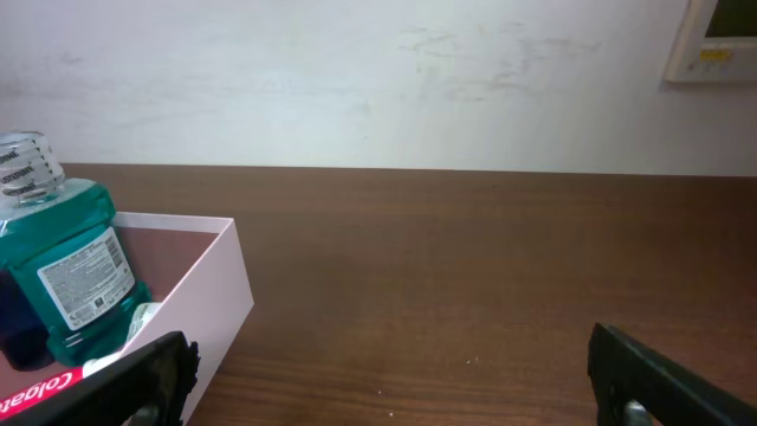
- the translucent teal bottle at (64,260) offset left or right: left by 21.5cm
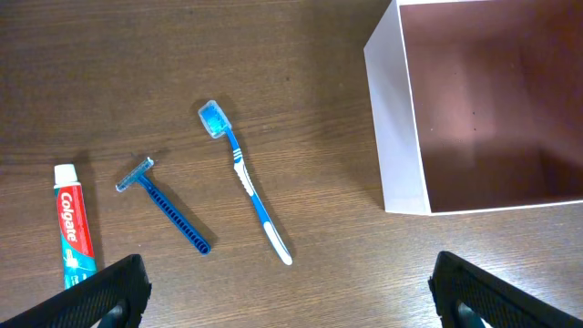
- the blue toothbrush at (215,122) offset left or right: left by 8.1cm
